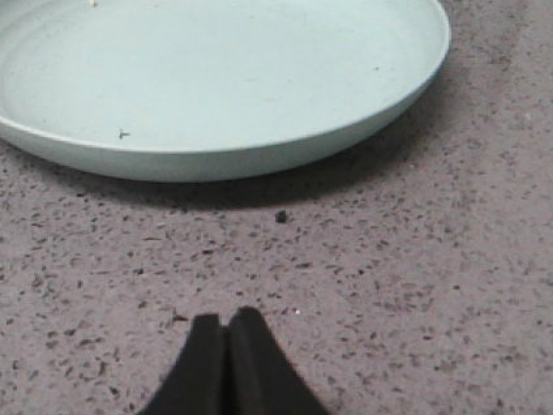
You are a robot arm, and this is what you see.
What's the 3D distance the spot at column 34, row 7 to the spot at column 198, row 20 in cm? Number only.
7.6

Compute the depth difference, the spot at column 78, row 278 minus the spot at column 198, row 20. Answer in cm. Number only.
-12.3

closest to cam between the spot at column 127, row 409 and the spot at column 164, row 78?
spot at column 127, row 409

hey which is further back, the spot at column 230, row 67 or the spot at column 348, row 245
spot at column 230, row 67

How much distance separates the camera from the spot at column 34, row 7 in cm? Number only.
28.8

